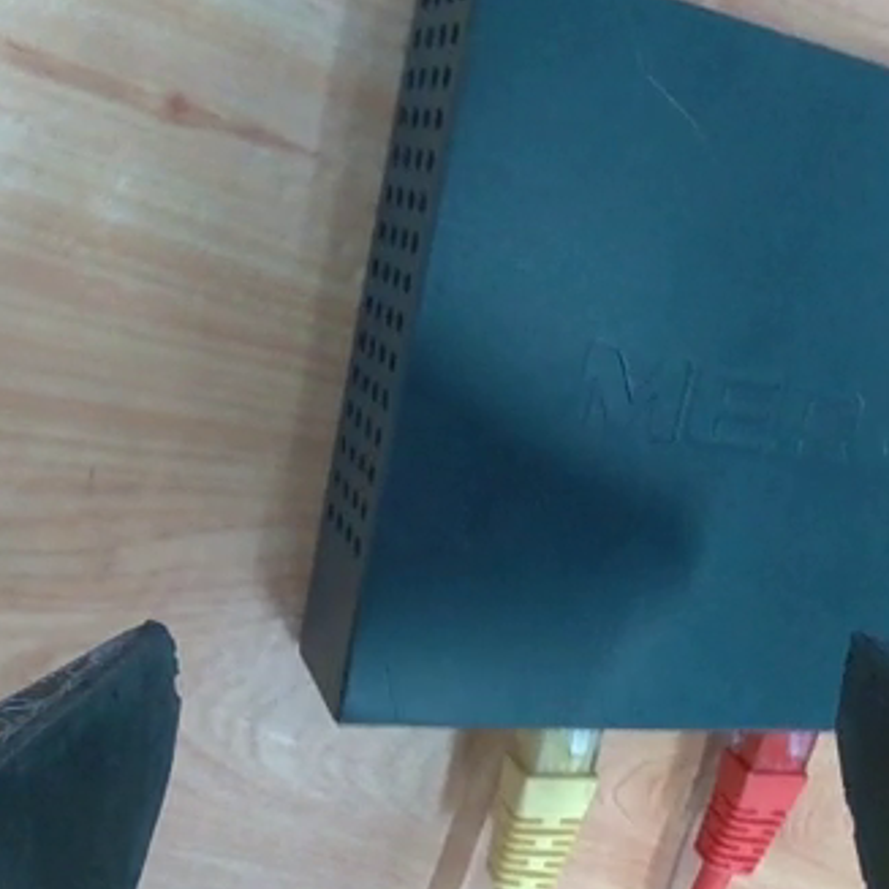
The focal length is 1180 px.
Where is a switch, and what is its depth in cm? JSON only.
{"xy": [806, 401], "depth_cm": 16.9}
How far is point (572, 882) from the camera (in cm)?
21.5
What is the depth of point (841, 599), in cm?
18.3
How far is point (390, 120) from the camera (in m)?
0.159
